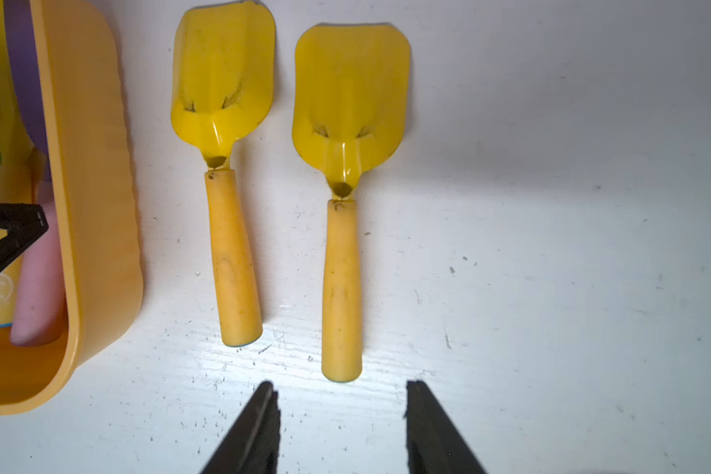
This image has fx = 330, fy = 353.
With a left-right mirroring error, which side of the gripper would the pink handle show up on in the camera image, right or left?
[A] right
[B] left
Answer: A
To come at the pink handle from its side facing the gripper, should you approach it from its left or right, in the camera's view?
[A] left
[B] right
Answer: B
